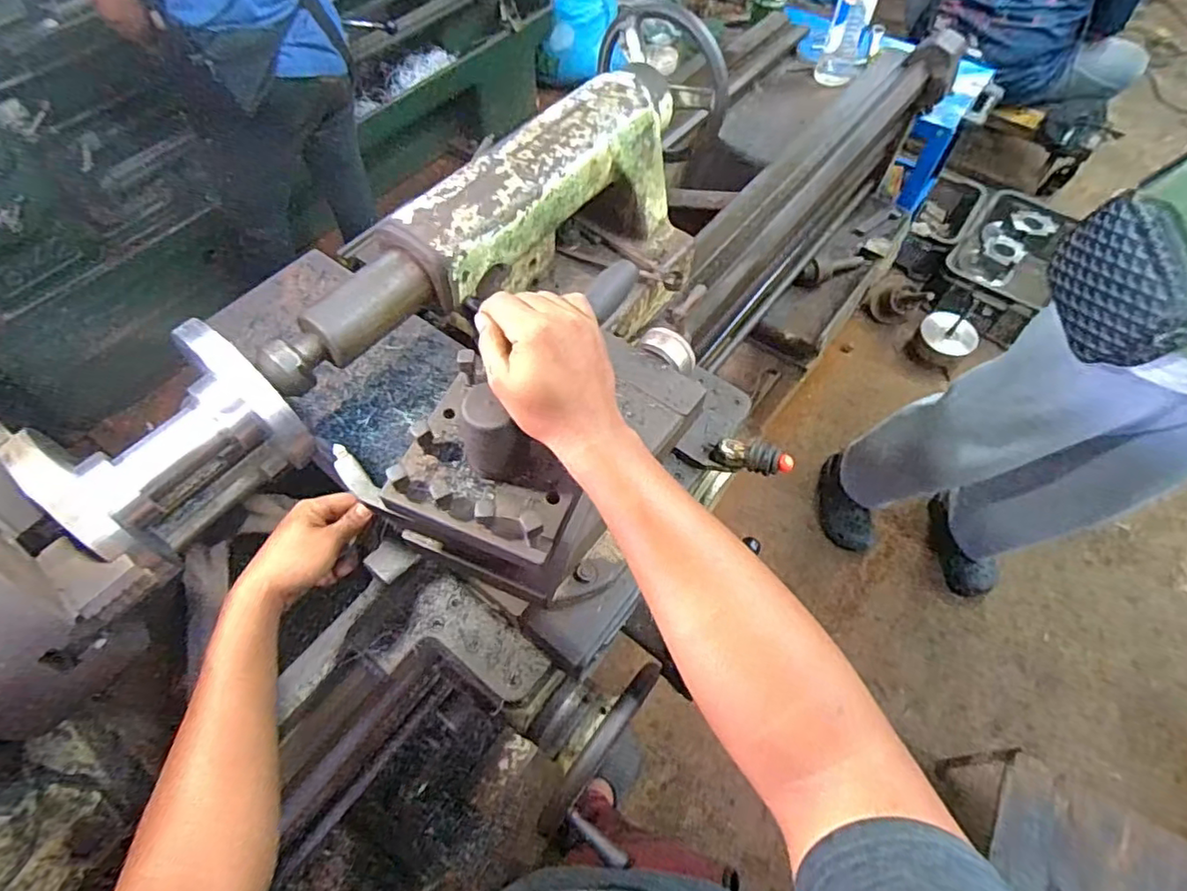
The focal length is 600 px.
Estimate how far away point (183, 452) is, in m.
0.479
